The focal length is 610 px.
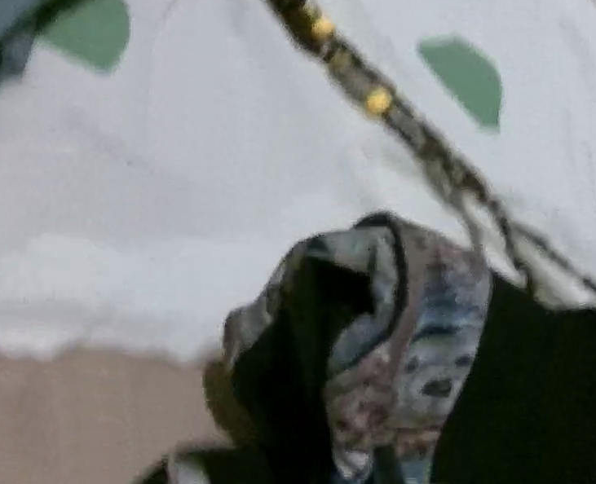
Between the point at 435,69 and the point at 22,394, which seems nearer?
the point at 22,394

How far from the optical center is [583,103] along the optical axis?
0.978 feet

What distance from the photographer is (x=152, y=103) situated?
9.52 inches

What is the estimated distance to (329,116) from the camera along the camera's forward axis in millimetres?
258

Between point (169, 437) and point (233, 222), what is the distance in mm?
86

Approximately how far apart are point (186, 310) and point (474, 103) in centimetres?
16.6

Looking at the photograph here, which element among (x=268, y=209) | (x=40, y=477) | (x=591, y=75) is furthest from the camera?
(x=591, y=75)

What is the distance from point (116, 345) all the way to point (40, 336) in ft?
0.10

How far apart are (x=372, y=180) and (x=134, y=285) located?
0.11 meters

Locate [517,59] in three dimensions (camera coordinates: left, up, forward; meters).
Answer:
(-0.113, 0.100, 0.298)

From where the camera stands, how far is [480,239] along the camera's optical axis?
0.26 metres

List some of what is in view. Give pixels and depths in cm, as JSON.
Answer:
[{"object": "white bed sheet", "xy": [193, 173], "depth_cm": 23.8}]

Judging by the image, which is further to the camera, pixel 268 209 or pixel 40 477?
pixel 268 209

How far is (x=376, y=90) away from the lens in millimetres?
264

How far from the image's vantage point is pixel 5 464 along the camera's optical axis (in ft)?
0.62

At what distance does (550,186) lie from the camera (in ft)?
0.90

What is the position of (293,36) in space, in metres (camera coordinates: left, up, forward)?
(0.003, 0.093, 0.264)

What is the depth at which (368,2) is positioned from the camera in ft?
0.94
